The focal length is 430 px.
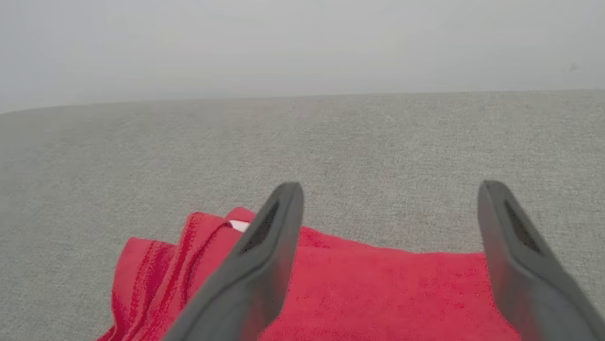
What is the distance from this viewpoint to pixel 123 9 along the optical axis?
2.349 ft

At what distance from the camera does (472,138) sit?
338mm

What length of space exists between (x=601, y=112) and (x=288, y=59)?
456mm

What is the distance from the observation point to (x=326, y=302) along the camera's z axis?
0.21 m

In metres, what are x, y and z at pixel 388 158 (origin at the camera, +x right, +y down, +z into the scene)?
(0.067, -0.009, 0.339)

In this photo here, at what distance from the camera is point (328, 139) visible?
0.38m

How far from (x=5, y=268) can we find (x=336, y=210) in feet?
0.79

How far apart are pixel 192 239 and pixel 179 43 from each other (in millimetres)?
558

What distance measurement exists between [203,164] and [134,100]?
506 millimetres

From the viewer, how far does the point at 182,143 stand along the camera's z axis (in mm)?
436

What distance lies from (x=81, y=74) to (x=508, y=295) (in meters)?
0.89

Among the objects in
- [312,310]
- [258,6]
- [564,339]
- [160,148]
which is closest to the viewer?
[564,339]

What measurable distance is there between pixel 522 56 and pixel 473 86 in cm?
7.9

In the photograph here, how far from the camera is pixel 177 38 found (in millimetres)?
717

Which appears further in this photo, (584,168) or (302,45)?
(302,45)

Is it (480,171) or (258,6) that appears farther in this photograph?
(258,6)

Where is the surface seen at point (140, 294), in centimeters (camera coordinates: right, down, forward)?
(-7.5, 5.7, 22.7)

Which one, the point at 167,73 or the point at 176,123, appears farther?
the point at 167,73

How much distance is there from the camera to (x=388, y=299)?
0.20m

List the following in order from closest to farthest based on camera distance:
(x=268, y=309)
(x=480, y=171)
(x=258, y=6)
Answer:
(x=268, y=309) < (x=480, y=171) < (x=258, y=6)

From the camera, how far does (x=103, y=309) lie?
0.29 meters

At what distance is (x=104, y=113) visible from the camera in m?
0.57

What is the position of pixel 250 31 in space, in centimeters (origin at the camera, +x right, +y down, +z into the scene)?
(-7.8, -21.0, 66.6)
